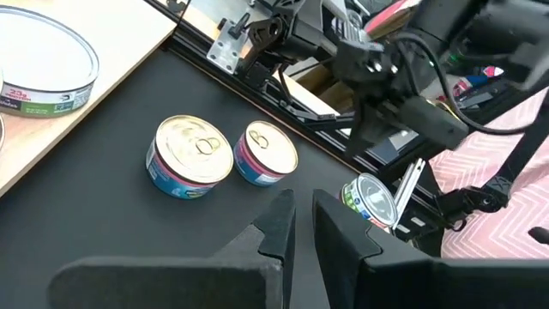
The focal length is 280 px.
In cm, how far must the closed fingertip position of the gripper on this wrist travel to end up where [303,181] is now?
34.6

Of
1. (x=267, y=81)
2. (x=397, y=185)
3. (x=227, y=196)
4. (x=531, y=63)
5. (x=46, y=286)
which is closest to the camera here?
(x=46, y=286)

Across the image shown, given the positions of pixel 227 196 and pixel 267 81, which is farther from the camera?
pixel 267 81

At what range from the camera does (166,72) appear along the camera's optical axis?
39.7 cm

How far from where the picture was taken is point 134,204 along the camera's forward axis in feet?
0.860

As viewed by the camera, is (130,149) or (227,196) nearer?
(130,149)

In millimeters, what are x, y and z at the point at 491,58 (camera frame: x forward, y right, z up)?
(260, 203, 93)

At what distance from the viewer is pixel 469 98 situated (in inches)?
19.02

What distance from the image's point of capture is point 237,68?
474mm

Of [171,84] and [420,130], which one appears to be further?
[171,84]

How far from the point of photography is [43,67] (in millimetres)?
200

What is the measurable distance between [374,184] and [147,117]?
0.332 meters

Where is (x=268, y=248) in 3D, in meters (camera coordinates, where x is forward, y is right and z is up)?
(0.062, -0.002, -0.021)

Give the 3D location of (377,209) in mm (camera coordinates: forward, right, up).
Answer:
(395, 145, -74)

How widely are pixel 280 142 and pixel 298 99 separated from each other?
19.6 cm

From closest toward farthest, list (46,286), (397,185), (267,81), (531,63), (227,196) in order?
(46,286) → (531,63) → (227,196) → (267,81) → (397,185)

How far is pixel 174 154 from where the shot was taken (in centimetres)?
26.8

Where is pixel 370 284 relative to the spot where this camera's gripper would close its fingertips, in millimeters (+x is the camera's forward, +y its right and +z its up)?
(-53, 9, -7)

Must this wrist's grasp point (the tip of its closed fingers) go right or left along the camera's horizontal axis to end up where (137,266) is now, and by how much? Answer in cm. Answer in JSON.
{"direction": "left", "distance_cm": 2.7}

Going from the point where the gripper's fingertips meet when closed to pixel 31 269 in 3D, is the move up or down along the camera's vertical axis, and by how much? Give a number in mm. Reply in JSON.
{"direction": "down", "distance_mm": 59}

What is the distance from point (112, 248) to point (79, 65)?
0.497 ft

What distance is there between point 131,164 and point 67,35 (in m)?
0.125

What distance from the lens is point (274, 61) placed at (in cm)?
45.5

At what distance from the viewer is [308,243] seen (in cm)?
38.0

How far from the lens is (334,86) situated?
1.335 m

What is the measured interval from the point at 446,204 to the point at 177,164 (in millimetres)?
696

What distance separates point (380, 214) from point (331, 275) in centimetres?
34.1
